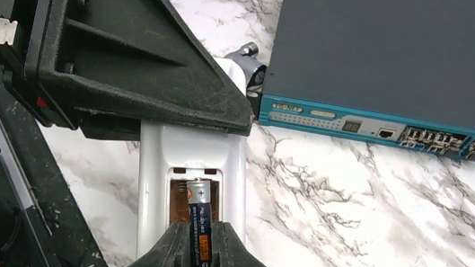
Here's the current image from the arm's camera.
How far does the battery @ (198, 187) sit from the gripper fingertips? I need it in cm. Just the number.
1.9
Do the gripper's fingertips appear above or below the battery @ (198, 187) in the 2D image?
below
